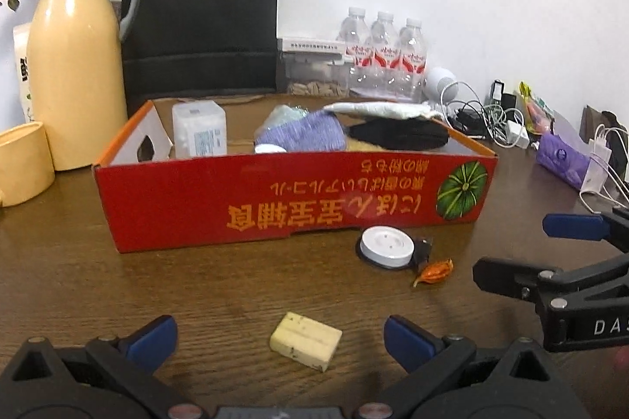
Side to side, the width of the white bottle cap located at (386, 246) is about 4.0cm.
